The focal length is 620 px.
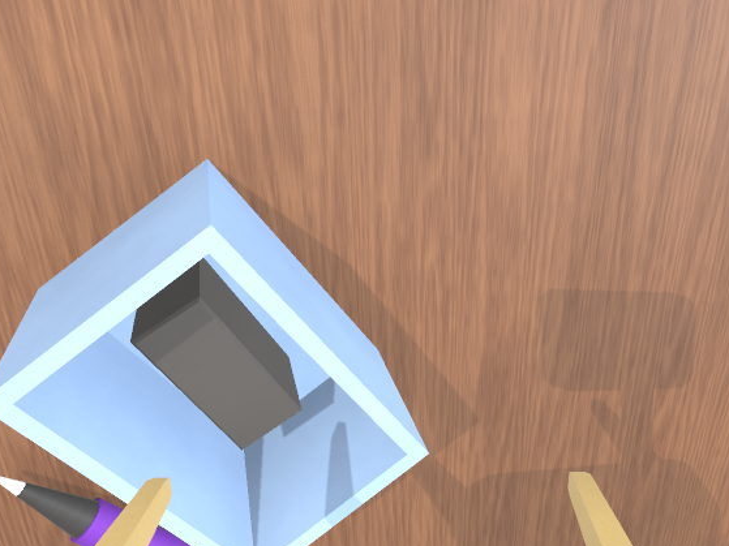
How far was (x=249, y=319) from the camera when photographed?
0.226 m

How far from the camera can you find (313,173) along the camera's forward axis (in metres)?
0.223

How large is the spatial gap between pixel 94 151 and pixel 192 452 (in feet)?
0.341

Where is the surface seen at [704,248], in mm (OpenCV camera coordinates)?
(158, -12, 278)

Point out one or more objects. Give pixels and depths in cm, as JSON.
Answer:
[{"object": "marker", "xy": [95, 520], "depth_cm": 24.2}, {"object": "block", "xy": [217, 355], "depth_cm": 19.7}, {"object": "bin", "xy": [162, 430], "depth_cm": 21.1}]

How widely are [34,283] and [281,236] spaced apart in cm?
8.2

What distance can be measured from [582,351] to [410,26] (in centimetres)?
16.6

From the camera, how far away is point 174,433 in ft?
0.711

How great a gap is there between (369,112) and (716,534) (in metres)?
0.345

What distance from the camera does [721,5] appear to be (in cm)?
23.2

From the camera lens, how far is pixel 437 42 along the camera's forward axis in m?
0.214

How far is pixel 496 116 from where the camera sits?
0.230 meters

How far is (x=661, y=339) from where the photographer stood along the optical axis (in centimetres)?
29.5

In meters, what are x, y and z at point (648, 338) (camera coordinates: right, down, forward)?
(0.138, 0.031, 0.292)

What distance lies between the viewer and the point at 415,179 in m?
0.232
